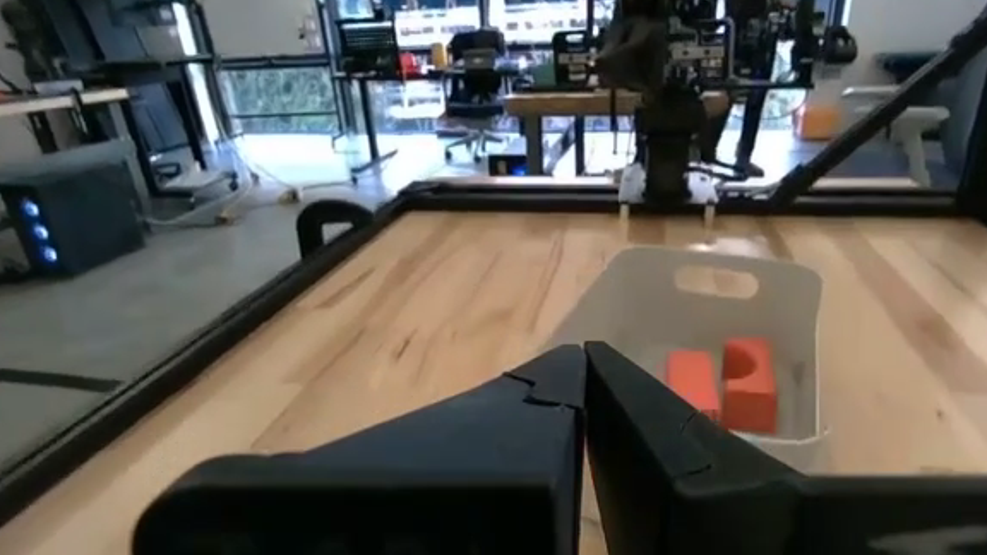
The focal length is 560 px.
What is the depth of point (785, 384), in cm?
38.0
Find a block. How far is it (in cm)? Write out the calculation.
Location: (749, 386)
Edges: (722, 386), (775, 386)
Size in the image = 775 - 722 = 53 px
Physical size ≈ 3.2 cm
Depth = focal length * physical size / size in the image = 560 * 3.2 / 53 = 33.8 cm
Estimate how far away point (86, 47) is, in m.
3.403
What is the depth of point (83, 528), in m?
0.297
